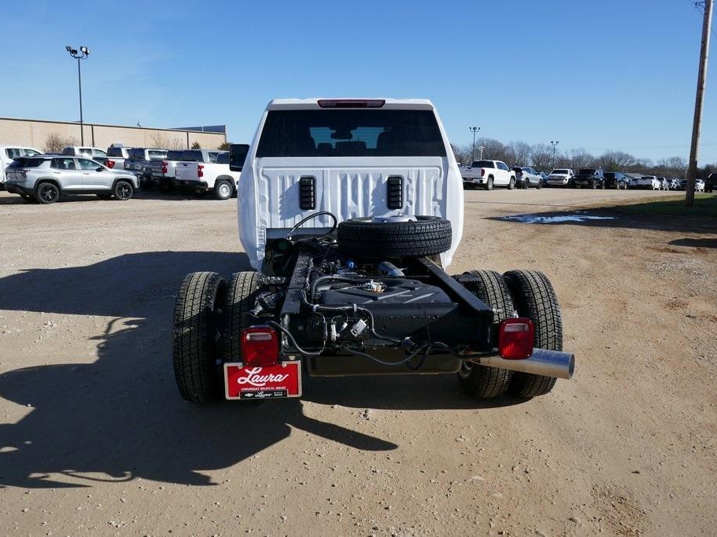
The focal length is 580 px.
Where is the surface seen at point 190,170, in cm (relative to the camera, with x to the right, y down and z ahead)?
(-643, -377, 2218)

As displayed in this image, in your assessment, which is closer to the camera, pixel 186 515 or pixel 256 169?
pixel 186 515

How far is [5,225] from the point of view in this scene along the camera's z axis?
13.5 m

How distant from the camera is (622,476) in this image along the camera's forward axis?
10.7 feet

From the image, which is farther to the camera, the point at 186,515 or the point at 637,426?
the point at 637,426

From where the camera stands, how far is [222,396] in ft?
13.4

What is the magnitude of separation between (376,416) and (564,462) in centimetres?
122

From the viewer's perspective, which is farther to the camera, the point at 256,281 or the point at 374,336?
the point at 256,281

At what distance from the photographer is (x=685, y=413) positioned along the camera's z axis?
13.2ft

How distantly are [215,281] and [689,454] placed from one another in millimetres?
3210

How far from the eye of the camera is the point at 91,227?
13.2 meters

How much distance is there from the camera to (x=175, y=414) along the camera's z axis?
396cm

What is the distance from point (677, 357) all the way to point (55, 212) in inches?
645

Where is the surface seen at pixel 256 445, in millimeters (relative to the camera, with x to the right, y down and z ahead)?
(-631, 1092, 3572)

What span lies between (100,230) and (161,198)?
10622 mm

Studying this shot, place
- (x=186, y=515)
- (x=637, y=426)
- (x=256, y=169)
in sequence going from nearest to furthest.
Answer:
(x=186, y=515)
(x=637, y=426)
(x=256, y=169)

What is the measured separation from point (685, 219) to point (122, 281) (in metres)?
16.3

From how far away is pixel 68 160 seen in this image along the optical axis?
20.1 metres

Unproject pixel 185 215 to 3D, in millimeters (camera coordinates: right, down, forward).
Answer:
(-5002, -1546, 16702)

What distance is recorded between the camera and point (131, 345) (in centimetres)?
536

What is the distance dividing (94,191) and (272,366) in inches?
786

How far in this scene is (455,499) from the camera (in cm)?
304

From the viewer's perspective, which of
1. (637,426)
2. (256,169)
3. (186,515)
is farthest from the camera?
(256,169)
